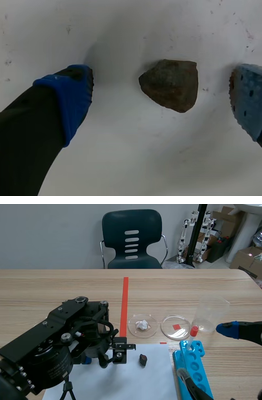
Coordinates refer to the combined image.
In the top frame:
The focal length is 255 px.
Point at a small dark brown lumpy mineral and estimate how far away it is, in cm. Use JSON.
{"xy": [170, 85], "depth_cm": 9.8}
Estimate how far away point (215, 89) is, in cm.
12.2
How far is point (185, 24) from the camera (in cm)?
10.6
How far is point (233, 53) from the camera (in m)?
0.113
